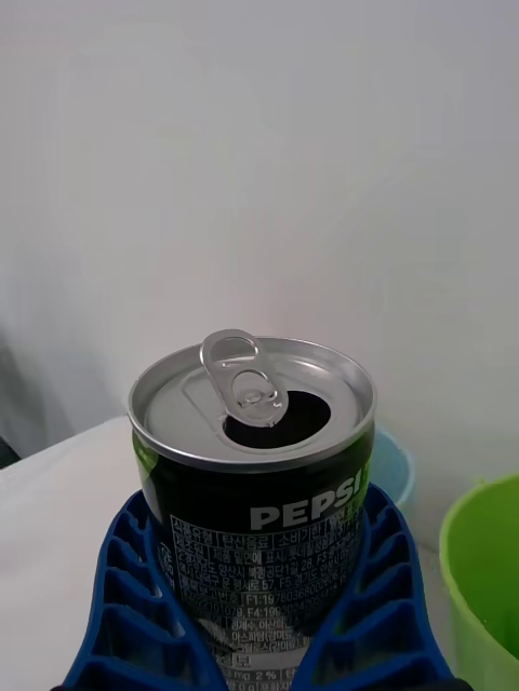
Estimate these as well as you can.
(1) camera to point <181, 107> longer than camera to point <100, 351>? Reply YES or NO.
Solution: NO
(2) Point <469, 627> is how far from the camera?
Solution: About 7.6 inches
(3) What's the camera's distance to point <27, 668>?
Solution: About 17.8 inches
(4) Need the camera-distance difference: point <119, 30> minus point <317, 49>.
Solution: About 7.3 inches
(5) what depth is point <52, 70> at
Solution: About 29.6 inches
